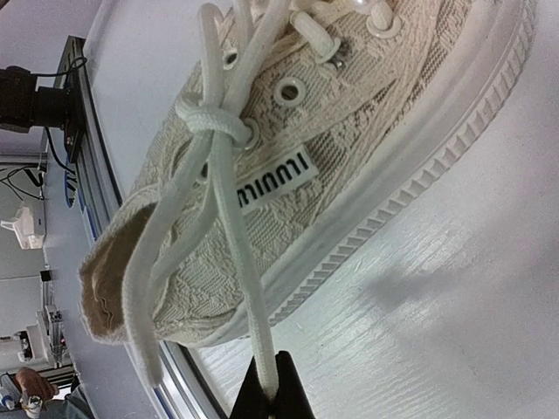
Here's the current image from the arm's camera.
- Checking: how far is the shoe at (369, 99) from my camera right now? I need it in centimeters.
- 6.7 cm
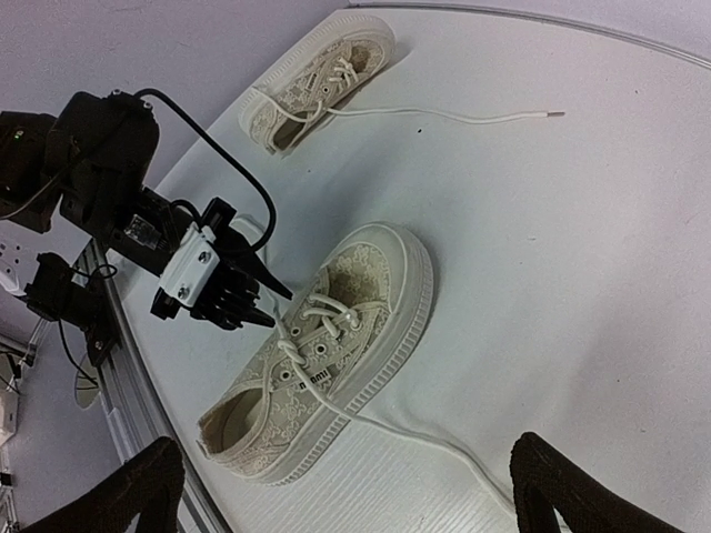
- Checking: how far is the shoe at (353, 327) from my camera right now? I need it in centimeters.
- 27.7 cm
